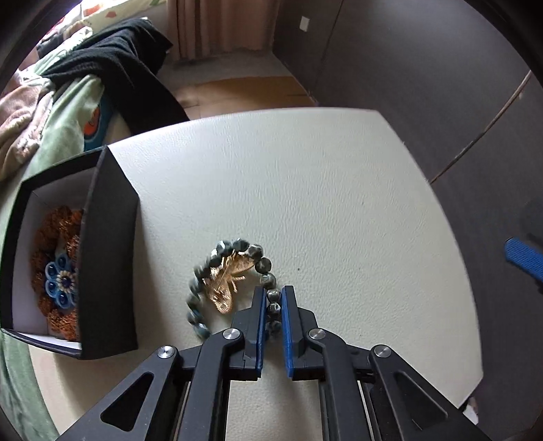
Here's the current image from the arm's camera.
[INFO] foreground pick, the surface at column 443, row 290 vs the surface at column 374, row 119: the surface at column 443, row 290
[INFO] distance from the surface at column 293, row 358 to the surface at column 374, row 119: 26.3cm
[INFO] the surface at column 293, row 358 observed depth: 6.5cm
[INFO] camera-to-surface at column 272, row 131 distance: 18.7cm
